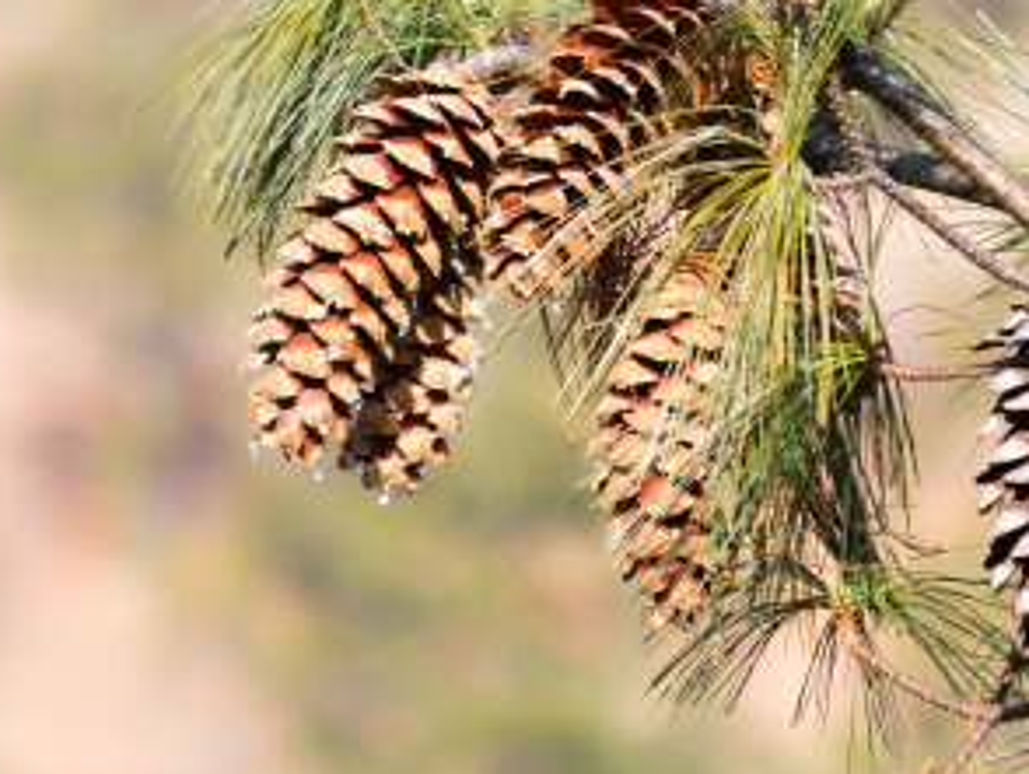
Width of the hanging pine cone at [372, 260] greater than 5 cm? Yep.
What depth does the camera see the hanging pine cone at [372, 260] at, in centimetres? I'd estimate 132.1 cm.
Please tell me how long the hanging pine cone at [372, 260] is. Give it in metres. I'd guess 0.166 m.
